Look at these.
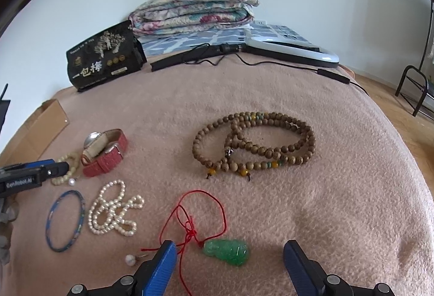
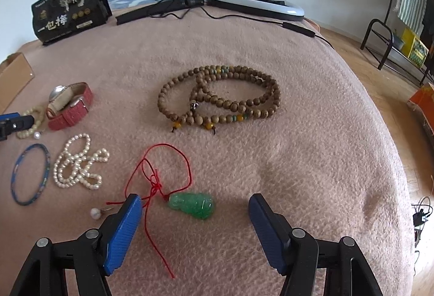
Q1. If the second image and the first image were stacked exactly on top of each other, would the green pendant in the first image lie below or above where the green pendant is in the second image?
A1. below

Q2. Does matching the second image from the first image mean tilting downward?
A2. yes

